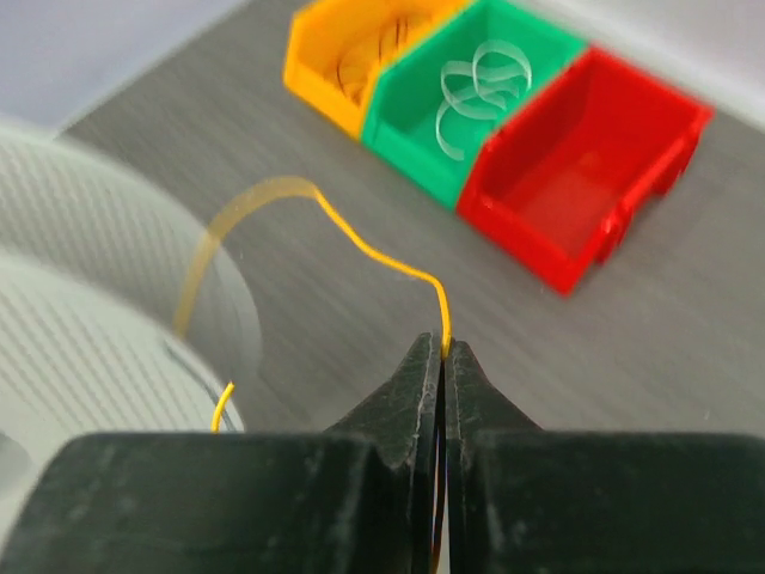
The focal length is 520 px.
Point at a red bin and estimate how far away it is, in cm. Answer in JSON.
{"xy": [592, 150], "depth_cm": 48.5}
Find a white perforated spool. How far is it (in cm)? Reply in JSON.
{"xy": [63, 367], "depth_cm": 15.9}
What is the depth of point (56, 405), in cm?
16.7
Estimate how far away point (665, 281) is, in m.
0.43
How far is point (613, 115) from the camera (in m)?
0.47
